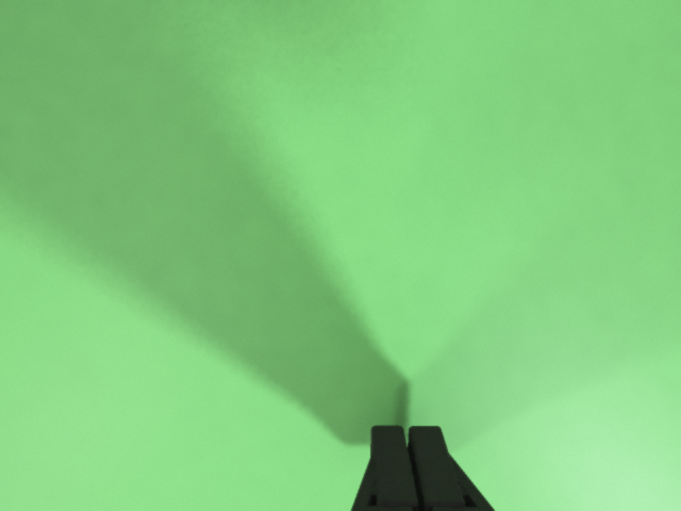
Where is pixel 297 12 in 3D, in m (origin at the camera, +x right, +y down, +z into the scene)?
(-0.007, -0.041, 0.075)

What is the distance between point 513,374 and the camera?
95 mm

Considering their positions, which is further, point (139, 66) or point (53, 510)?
point (53, 510)

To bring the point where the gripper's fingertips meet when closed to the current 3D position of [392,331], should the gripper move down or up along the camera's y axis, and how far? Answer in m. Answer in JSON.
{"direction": "up", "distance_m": 0.027}

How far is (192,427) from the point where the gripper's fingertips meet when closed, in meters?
0.05

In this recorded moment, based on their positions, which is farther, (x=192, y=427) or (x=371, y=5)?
(x=192, y=427)

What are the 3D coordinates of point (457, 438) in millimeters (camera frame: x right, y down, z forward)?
(26, 41, 100)

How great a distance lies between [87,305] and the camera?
0.09 m

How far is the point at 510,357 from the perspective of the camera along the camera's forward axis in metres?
0.09

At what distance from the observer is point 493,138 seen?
0.08 m

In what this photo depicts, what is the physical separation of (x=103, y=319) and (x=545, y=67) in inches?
3.84

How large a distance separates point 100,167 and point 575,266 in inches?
3.67

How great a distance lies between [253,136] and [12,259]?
0.06m

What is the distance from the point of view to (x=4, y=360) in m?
0.10

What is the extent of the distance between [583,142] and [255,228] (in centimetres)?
6.3

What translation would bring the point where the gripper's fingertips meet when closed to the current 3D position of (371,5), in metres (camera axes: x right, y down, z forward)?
(-0.008, -0.085, -0.020)

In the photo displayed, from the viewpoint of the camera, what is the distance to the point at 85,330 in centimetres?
9.2

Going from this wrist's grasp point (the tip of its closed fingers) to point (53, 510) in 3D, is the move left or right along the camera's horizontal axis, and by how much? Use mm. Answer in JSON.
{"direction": "left", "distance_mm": 83}

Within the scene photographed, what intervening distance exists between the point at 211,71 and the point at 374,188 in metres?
0.04

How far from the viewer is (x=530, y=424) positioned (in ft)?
0.32

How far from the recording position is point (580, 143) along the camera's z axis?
8.1cm

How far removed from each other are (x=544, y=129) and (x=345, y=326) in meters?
0.05

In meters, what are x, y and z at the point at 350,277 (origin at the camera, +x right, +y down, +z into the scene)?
(0.002, 0.004, 0.089)

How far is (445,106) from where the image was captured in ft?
0.26

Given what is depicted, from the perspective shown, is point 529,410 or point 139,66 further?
point 529,410
